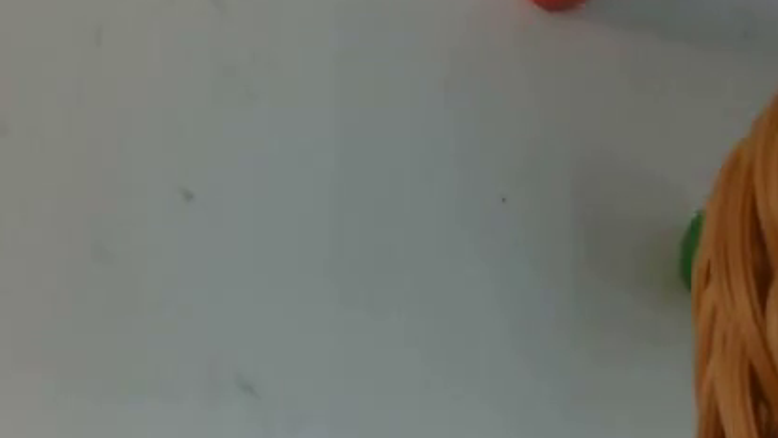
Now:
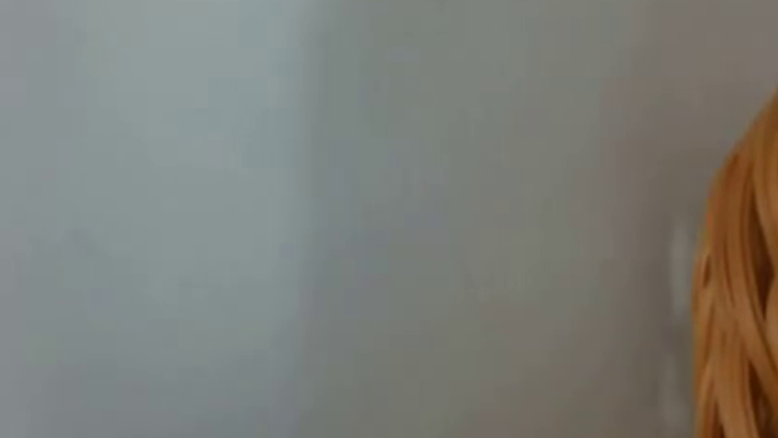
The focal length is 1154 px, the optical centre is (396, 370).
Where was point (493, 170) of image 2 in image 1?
out of view
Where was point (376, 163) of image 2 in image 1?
out of view
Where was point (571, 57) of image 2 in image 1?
out of view
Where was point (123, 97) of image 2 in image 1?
out of view
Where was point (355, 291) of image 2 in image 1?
out of view
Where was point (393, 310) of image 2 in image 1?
out of view
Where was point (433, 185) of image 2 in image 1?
out of view
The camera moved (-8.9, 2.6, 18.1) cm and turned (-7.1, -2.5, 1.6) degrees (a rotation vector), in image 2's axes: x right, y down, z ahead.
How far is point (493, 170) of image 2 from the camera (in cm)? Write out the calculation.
Same point in image 1: out of view, so can't triangulate
Estimated depth ≈ 14.3 cm
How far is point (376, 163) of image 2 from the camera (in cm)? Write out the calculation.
Same point in image 1: out of view, so can't triangulate
Estimated depth ≈ 13.7 cm
